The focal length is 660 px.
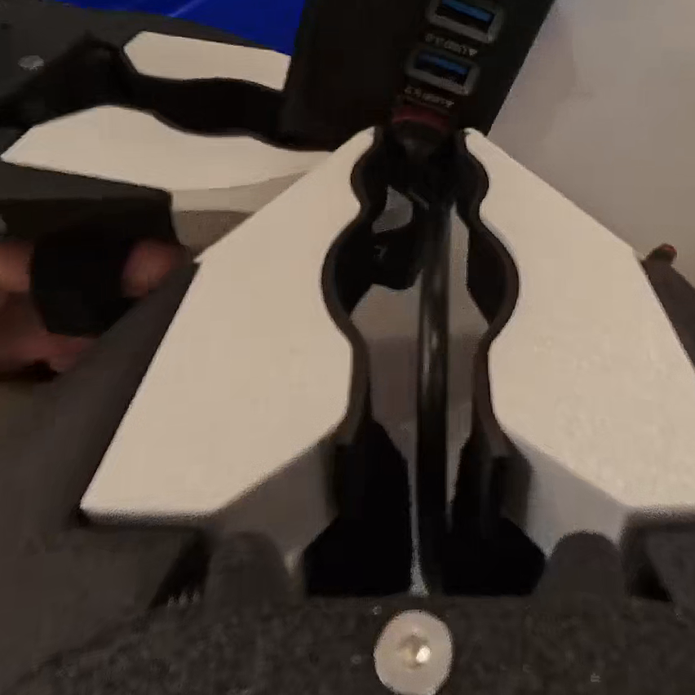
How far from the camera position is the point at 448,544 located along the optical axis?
0.721 feet

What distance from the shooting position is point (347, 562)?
0.228 meters

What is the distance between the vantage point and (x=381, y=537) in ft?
0.750

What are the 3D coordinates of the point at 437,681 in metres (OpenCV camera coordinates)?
(0.008, 0.024, 0.056)

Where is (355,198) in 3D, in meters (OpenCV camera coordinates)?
(0.002, -0.025, 0.106)

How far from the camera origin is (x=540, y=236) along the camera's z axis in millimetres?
95

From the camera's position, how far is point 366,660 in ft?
0.184

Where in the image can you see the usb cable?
[431, 350]

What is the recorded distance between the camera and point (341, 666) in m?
0.056

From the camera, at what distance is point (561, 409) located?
0.243 ft

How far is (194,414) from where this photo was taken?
3.10 inches
